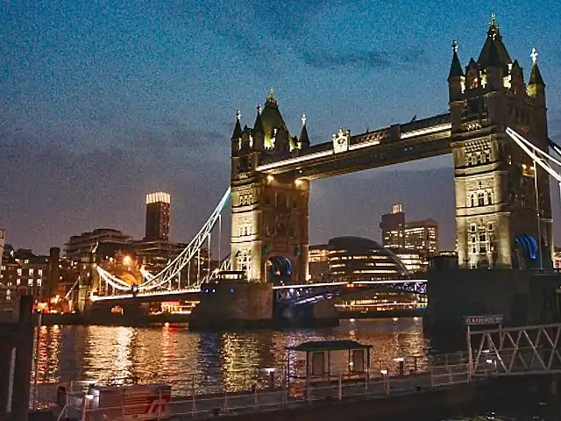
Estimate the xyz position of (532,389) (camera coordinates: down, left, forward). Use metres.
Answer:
(7.49, -10.53, 29.91)

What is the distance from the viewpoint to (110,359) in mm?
55034

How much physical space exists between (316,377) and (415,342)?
149 feet

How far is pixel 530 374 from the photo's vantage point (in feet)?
93.2

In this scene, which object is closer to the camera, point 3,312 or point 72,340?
point 3,312

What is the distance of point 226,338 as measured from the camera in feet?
258

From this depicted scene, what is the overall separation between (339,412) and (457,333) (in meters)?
47.4

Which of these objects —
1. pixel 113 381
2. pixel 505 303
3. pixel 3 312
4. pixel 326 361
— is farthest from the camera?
pixel 505 303

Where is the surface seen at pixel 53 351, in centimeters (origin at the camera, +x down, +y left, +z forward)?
(1216, 1957, 6255)

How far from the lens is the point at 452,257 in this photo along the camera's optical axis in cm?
7372

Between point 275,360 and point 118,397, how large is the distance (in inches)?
1245

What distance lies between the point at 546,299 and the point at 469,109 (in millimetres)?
21949

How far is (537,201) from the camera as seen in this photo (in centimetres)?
7711

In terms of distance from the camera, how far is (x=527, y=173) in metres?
77.1

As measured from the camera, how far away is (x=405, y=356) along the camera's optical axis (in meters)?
53.2

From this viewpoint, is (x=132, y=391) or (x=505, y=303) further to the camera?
(x=505, y=303)

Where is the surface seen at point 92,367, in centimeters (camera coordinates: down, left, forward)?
(1052, 1257, 4837)

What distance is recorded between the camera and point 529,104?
3120 inches

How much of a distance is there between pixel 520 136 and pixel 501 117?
2.81 metres

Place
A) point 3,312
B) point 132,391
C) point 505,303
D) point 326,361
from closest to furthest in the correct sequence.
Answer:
point 3,312 < point 132,391 < point 326,361 < point 505,303

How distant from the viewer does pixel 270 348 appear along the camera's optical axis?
204 feet

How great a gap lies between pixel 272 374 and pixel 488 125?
56.0 metres

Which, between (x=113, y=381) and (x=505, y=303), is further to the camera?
(x=505, y=303)
